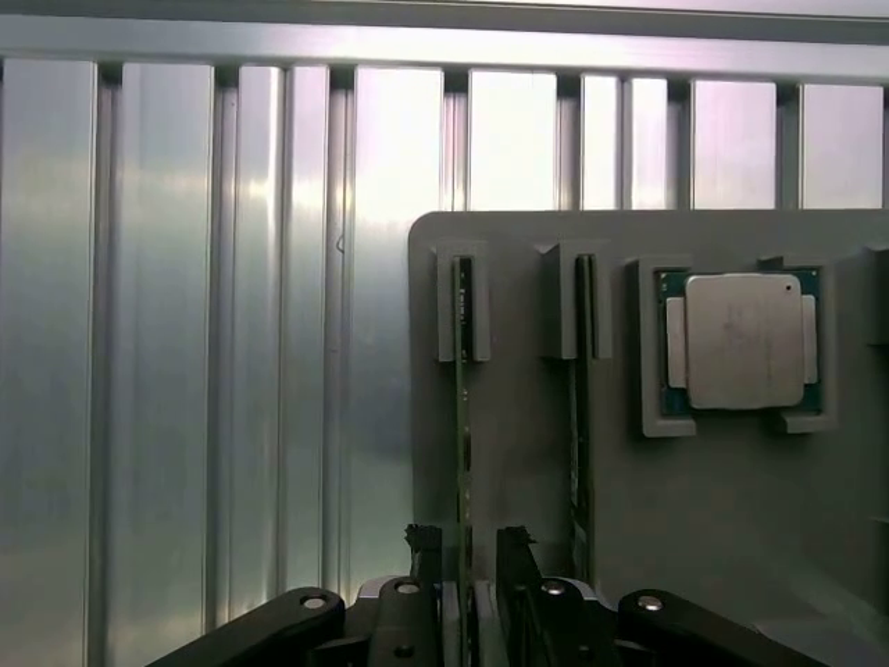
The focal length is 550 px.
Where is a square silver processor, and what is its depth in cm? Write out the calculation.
Position in the image: (745, 339)
Edge pixels: (745, 274), (745, 409)
Apparent size = 409 - 274 = 135 px
Actual size: about 4.3 cm
Distance from the camera = focal length * actual size / apparent size = 550 * 4.3 / 135 = 17.5 cm
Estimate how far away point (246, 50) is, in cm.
18.7
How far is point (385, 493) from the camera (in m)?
0.184
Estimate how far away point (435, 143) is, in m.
0.189
